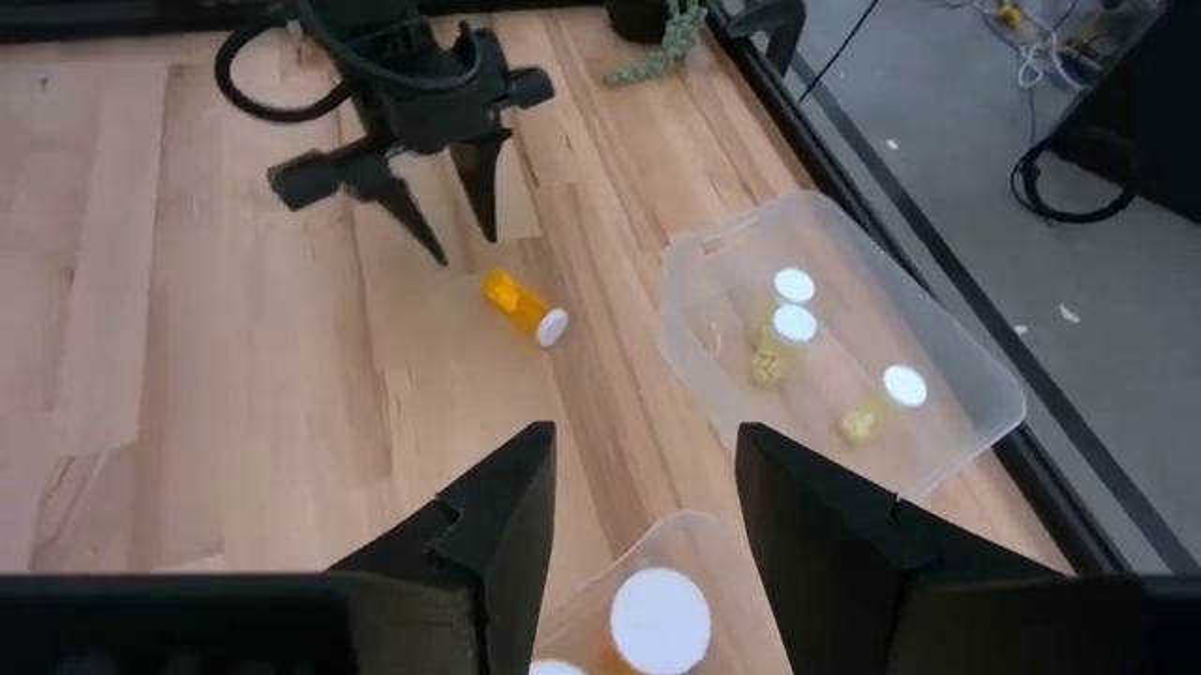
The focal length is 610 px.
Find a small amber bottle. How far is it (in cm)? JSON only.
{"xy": [539, 319], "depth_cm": 41.4}
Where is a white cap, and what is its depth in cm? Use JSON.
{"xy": [661, 621], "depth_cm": 26.6}
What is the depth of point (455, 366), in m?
0.403
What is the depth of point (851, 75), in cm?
220.9
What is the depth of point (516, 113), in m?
0.548
